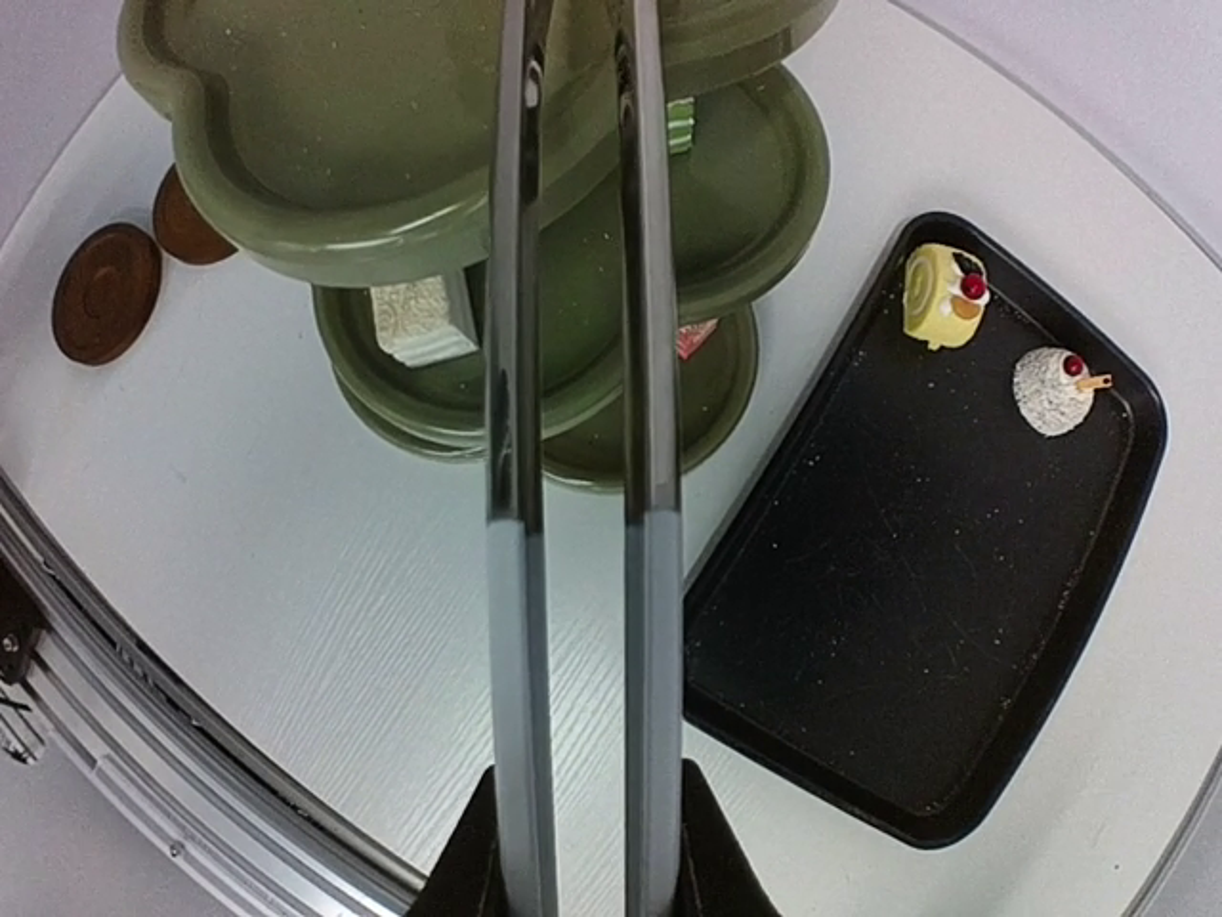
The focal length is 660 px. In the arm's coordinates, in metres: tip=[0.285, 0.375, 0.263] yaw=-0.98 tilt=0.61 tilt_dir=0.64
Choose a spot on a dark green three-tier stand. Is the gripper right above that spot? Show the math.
Dark green three-tier stand: pixel (306, 134)
Going straight down, the gripper lands at: (609, 622)
Gap right in the picture: about -0.066 m
Gap up in the picture: about 0.132 m
Picture right, in the arm's axes = (cos(yaw), sin(yaw)) = (cos(-0.98), sin(-0.98)) = (0.557, -0.830)
Picture up, in the arm's axes = (-sin(yaw), cos(yaw)) = (0.830, 0.557)
Move = gap right * picture right + gap up * picture up = -0.066 * (0.557, -0.830) + 0.132 * (0.830, 0.557) = (0.073, 0.128) m
New position = tip + move = (0.285, 0.375) + (0.073, 0.128) = (0.358, 0.503) m
Distance to move = sqrt(0.073^2 + 0.128^2) = 0.147 m
Lined up (within 0.02 m)? 0.147 >= 0.02, so no
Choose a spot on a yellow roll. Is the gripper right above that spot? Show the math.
Yellow roll: pixel (942, 297)
Going straight down, the gripper lands at: (609, 622)
Gap right in the picture: about 0.189 m
Gap up in the picture: about 0.172 m
Picture right, in the arm's axes = (cos(yaw), sin(yaw)) = (cos(-0.98), sin(-0.98)) = (0.557, -0.830)
Picture up, in the arm's axes = (-sin(yaw), cos(yaw)) = (0.830, 0.557)
Move = gap right * picture right + gap up * picture up = 0.189 * (0.557, -0.830) + 0.172 * (0.830, 0.557) = (0.248, -0.061) m
New position = tip + move = (0.285, 0.375) + (0.248, -0.061) = (0.533, 0.314) m
Distance to move = sqrt(0.248^2 + (-0.061)^2) = 0.255 m
Lined up (within 0.02 m)? 0.255 >= 0.02, so no
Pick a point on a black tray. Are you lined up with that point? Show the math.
Black tray: pixel (898, 574)
Going straight down, the gripper lands at: (609, 622)
Gap right in the picture: about 0.169 m
Gap up in the picture: about 0.020 m
Picture right, in the arm's axes = (cos(yaw), sin(yaw)) = (cos(-0.98), sin(-0.98)) = (0.557, -0.830)
Picture up, in the arm's axes = (-sin(yaw), cos(yaw)) = (0.830, 0.557)
Move = gap right * picture right + gap up * picture up = 0.169 * (0.557, -0.830) + 0.020 * (0.830, 0.557) = (0.111, -0.129) m
New position = tip + move = (0.285, 0.375) + (0.111, -0.129) = (0.396, 0.246) m
Distance to move = sqrt(0.111^2 + (-0.129)^2) = 0.170 m
Lined up (within 0.02 m)? 0.170 >= 0.02, so no
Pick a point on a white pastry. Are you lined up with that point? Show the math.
White pastry: pixel (1053, 390)
Going straight down, the gripper lands at: (609, 622)
Gap right in the picture: about 0.274 m
Gap up in the picture: about 0.125 m
Picture right, in the arm's axes = (cos(yaw), sin(yaw)) = (cos(-0.98), sin(-0.98)) = (0.557, -0.830)
Picture up, in the arm's axes = (-sin(yaw), cos(yaw)) = (0.830, 0.557)
Move = gap right * picture right + gap up * picture up = 0.274 * (0.557, -0.830) + 0.125 * (0.830, 0.557) = (0.256, -0.158) m
New position = tip + move = (0.285, 0.375) + (0.256, -0.158) = (0.541, 0.217) m
Distance to move = sqrt(0.256^2 + (-0.158)^2) = 0.301 m
Lined up (within 0.02 m)? 0.301 >= 0.02, so no
